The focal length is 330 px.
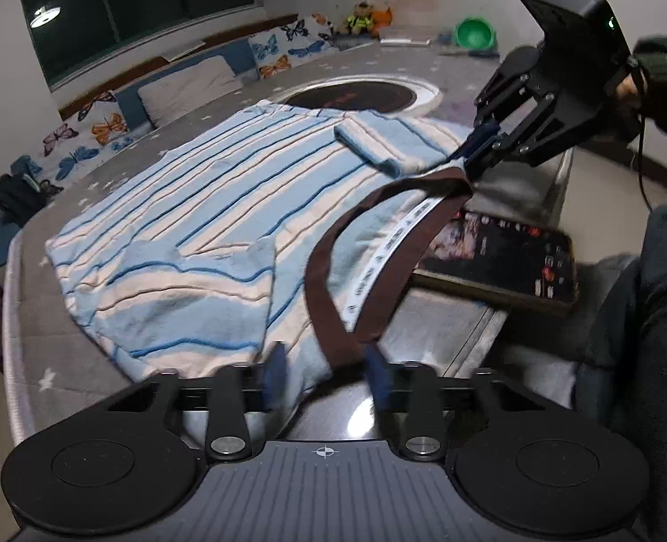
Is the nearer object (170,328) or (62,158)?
(170,328)

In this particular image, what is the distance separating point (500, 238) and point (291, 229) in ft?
0.488

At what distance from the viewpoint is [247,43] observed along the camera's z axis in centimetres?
196.3

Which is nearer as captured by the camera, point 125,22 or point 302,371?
point 302,371

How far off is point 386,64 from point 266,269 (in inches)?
24.87

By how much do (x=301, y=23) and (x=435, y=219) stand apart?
264.2 cm

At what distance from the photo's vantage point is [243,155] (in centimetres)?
35.3

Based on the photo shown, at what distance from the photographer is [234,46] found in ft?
6.281

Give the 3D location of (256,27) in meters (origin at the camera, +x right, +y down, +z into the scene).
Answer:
(-0.648, -2.103, 2.245)

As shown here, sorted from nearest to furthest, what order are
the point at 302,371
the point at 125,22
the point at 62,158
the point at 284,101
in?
the point at 302,371 < the point at 284,101 < the point at 62,158 < the point at 125,22

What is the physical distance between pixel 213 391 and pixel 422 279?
0.140 m

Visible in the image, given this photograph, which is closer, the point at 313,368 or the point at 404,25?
the point at 313,368

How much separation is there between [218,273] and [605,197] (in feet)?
6.249

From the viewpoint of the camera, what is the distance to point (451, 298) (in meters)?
0.187

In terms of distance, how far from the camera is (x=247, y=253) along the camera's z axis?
0.233 meters

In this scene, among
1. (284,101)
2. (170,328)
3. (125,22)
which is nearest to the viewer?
(170,328)

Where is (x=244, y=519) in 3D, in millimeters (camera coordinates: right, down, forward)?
(-14, 40, 41)

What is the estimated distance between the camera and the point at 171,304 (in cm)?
19.6

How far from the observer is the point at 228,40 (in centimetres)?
208.5

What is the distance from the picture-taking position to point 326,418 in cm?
14.7

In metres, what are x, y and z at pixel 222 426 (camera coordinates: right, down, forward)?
(-0.025, 0.035, 0.066)

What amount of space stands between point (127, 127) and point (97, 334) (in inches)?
77.09

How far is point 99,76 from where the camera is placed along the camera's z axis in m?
1.804
